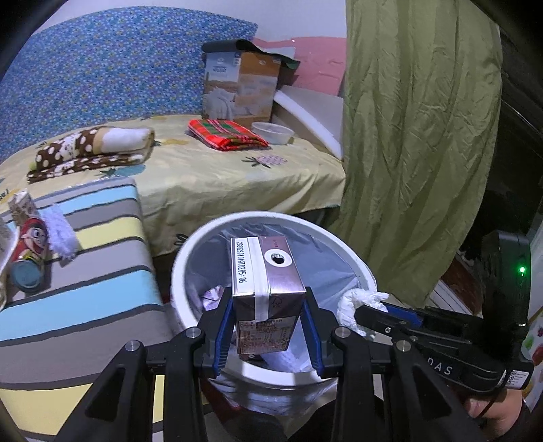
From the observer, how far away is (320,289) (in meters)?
0.30

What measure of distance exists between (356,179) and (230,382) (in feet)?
2.95

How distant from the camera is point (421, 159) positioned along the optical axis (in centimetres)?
60.9

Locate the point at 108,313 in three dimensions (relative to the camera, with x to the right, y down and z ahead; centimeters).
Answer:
(-14.8, 6.9, 14.0)

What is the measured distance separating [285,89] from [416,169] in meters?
0.92

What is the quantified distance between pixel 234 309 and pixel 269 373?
0.08 meters

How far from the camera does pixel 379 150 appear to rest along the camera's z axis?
77.4cm

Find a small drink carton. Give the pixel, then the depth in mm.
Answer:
[266, 275], 109 mm

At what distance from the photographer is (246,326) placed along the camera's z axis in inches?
4.44

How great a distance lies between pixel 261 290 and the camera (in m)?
0.10

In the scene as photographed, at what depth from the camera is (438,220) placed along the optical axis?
2.305ft

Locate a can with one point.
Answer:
(29, 258)

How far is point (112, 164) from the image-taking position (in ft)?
1.59

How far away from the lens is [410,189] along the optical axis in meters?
0.68

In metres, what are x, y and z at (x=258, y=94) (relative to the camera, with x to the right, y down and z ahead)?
(-0.064, -0.819, 0.987)

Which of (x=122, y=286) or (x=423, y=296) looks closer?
(x=122, y=286)

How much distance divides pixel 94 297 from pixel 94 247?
0.247 feet

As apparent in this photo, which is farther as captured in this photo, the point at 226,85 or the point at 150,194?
the point at 226,85

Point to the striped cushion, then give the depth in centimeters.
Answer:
(101,238), 20.2 centimeters
